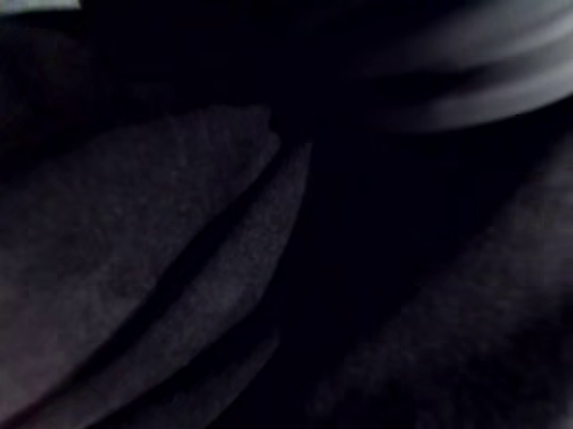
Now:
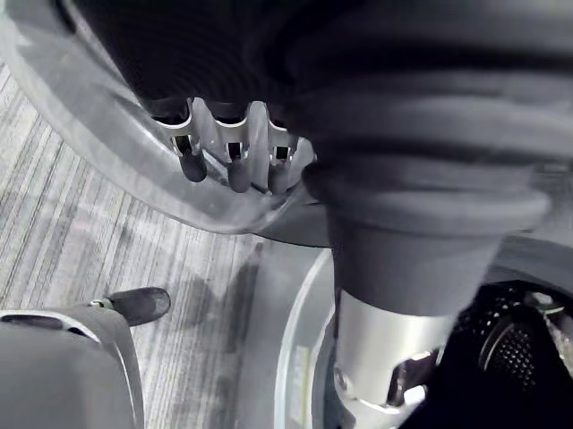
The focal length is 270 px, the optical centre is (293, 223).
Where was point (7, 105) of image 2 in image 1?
out of view
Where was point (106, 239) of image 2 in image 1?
out of view
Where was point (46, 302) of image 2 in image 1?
out of view
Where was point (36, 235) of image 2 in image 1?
out of view
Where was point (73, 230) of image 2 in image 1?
out of view
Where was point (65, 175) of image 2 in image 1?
out of view
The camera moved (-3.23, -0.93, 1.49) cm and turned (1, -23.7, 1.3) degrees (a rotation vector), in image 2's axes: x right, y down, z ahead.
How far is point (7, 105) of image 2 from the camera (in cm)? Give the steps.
In image 1: out of view, so can't triangulate
Depth ≈ 49.1 cm
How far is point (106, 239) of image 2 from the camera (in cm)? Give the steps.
In image 1: out of view, so can't triangulate
Depth ≈ 51.4 cm
